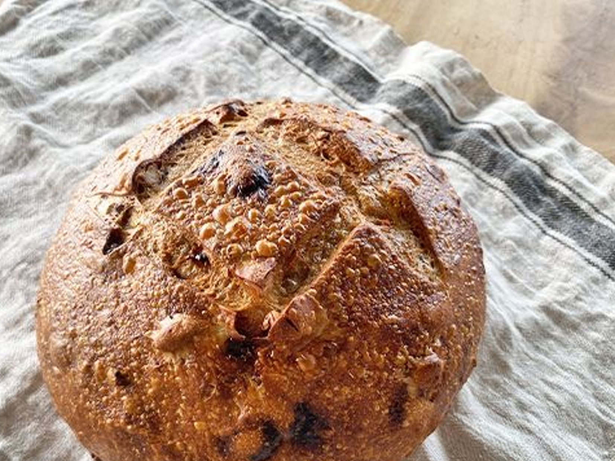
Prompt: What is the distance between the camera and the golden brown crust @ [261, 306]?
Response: 0.489 m

